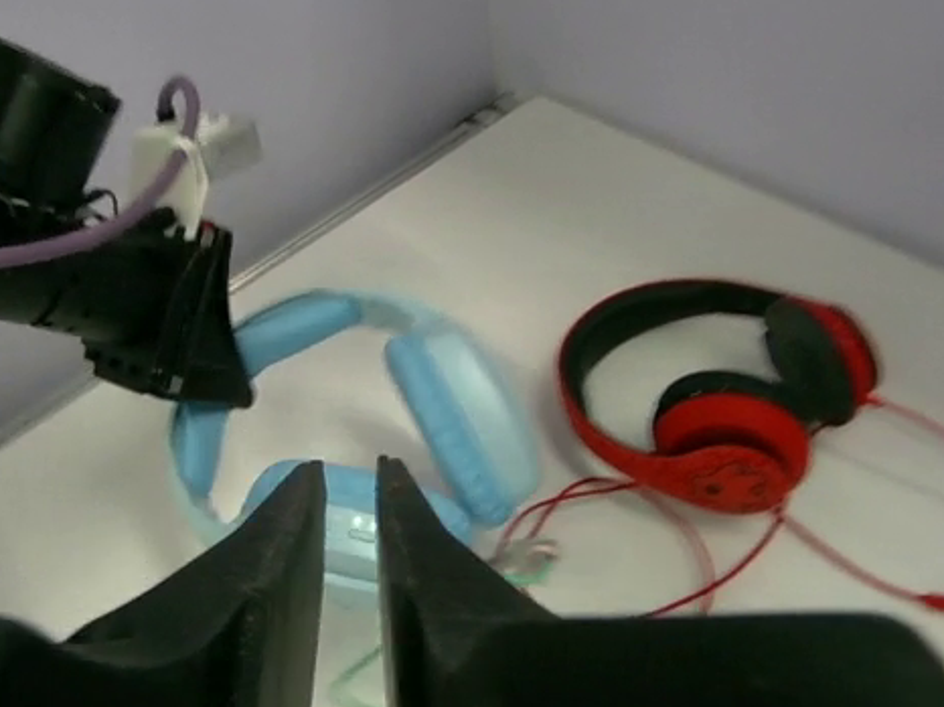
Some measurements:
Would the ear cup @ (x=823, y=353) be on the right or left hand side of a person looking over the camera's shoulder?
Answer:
right
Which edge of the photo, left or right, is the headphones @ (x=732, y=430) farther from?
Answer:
left
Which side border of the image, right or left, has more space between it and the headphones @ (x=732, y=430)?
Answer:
left
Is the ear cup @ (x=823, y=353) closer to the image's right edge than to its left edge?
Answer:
yes
